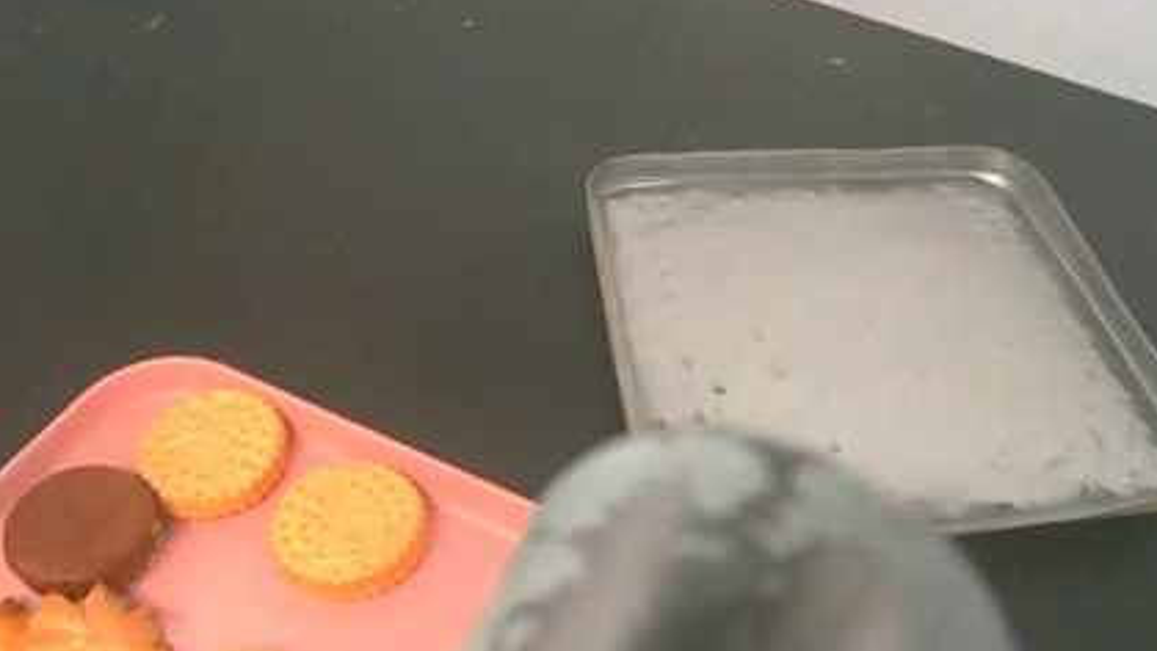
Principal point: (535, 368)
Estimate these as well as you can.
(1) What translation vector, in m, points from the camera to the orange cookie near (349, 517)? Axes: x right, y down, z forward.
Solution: -0.056, 0.045, 0.361
